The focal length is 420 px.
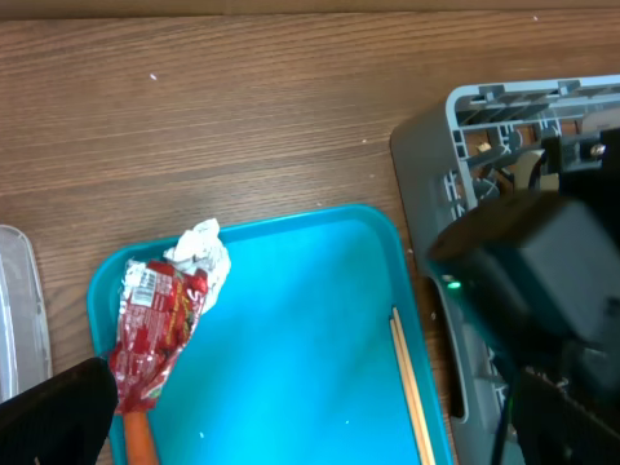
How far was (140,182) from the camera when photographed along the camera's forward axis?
0.402 meters

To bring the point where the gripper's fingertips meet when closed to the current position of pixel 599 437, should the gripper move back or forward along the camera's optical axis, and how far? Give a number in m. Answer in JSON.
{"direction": "back", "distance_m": 0.028}

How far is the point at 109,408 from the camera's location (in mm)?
95

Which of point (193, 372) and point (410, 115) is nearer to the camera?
point (193, 372)

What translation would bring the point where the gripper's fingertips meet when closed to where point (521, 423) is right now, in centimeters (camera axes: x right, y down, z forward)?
(4.6, 0.8, -0.4)

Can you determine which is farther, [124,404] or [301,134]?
[301,134]

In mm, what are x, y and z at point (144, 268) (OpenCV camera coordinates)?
(-142, 31, 362)

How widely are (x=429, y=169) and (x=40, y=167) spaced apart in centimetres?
36.6

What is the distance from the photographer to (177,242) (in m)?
0.388

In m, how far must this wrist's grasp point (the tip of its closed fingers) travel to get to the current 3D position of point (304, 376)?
0.335

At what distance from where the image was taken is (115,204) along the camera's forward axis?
39.3 cm

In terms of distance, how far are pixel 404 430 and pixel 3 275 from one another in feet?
1.250

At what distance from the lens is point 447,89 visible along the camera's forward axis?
1.673ft

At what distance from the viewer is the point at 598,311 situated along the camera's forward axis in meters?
0.152

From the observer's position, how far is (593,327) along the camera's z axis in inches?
5.96

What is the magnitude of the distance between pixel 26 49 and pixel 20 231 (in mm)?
173

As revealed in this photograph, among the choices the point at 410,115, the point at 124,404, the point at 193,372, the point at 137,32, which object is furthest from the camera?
the point at 410,115

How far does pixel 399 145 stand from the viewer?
0.456 m

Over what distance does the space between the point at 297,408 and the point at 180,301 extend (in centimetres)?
15.7

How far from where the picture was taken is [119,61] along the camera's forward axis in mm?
413

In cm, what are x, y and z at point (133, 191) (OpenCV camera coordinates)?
(-16.7, -3.9, 39.9)

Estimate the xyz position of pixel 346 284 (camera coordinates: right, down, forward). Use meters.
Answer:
(0.038, 0.054, 0.437)

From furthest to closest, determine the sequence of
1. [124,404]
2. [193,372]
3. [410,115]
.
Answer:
[410,115]
[193,372]
[124,404]

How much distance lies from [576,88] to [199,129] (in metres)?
0.393

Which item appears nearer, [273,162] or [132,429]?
[132,429]

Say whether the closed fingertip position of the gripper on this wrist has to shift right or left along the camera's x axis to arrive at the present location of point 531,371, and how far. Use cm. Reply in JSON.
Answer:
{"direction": "right", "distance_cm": 4.7}

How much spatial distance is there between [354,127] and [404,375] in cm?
27.4
